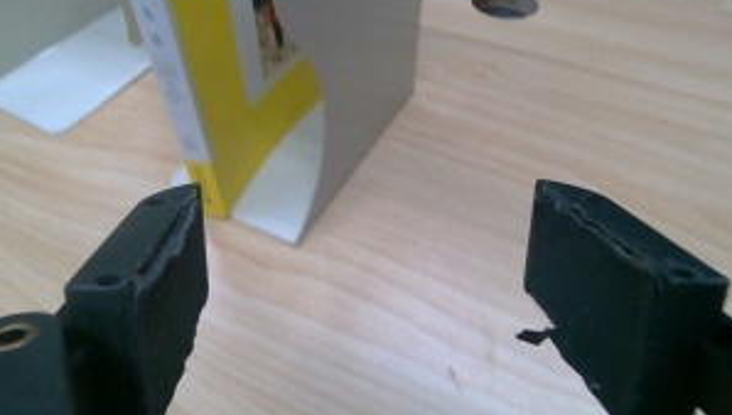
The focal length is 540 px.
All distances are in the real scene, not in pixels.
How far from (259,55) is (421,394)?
166 mm

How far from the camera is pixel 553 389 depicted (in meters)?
0.215

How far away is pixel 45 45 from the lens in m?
0.359

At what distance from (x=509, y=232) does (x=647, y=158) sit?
9.7 cm

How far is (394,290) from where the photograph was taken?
0.791ft

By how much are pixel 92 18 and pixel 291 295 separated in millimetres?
293

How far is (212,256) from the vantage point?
0.823 feet

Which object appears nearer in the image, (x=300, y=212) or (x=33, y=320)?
(x=33, y=320)

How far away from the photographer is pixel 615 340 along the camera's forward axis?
79mm

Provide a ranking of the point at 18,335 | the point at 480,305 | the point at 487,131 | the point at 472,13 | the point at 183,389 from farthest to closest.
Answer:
the point at 472,13 → the point at 487,131 → the point at 480,305 → the point at 183,389 → the point at 18,335

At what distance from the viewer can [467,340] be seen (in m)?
0.227

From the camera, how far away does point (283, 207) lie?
0.269 m

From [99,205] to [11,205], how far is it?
4.9 cm

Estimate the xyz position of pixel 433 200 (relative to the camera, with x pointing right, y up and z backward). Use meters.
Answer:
(0.034, 0.004, -0.276)

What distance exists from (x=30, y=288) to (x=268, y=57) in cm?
15.6

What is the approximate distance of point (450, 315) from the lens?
234 millimetres

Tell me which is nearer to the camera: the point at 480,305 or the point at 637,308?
the point at 637,308

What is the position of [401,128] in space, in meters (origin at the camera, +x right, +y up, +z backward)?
(0.020, 0.046, -0.311)

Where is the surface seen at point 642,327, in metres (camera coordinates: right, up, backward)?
(0.036, -0.016, -0.073)

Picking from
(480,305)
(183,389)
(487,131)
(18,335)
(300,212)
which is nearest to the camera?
(18,335)

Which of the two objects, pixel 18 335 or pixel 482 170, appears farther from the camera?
pixel 482 170

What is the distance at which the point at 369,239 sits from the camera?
0.851 ft

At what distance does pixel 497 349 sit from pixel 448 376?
0.024 m
